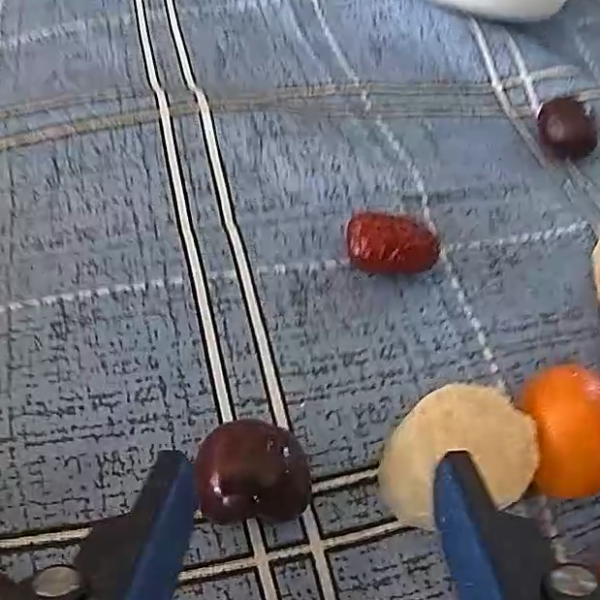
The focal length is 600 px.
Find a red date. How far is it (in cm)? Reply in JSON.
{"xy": [379, 240], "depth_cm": 18.4}
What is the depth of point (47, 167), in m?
0.194
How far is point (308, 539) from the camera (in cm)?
14.6
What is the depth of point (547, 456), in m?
0.143
